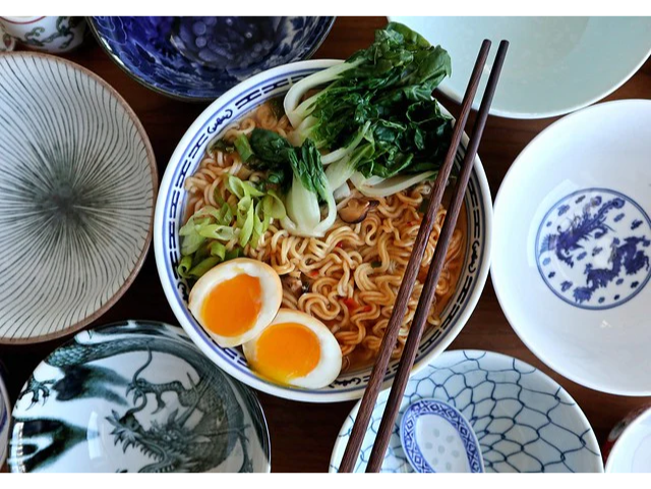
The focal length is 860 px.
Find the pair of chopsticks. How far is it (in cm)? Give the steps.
Location: (415, 269)
Edges: (351, 471), (500, 43)
Size in the image = √((500 − 351)² + (471 − 43)²) = 453 px
Physical size ≈ 23.1 cm
Depth = focal length × physical size ÷ size in the image = 860 × 23.1 ÷ 453 = 43.9 cm
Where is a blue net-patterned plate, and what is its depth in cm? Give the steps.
Location: (494, 416)
Edges: (356, 405), (590, 426)
Size in the image = √((590 − 356)² + (426 − 405)²) = 235 px
Physical size ≈ 13.6 cm
Depth = focal length × physical size ÷ size in the image = 860 × 13.6 ÷ 235 = 49.8 cm
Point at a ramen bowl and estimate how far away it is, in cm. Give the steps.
Location: (176, 216)
Edges: (167, 170), (463, 323)
Size in the image = √((463 − 167)² + (323 − 170)²) = 333 px
Physical size ≈ 17.8 cm
Depth = focal length × physical size ÷ size in the image = 860 × 17.8 ÷ 333 = 46.0 cm
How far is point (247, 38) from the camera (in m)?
0.526
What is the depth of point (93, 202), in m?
0.521
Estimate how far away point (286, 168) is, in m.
0.475
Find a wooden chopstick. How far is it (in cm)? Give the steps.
Location: (409, 275)
Edges: (345, 471), (485, 40)
Size in the image = √((485 − 345)² + (471 − 40)²) = 453 px
Physical size ≈ 23.0 cm
Depth = focal length × physical size ÷ size in the image = 860 × 23.0 ÷ 453 = 43.7 cm
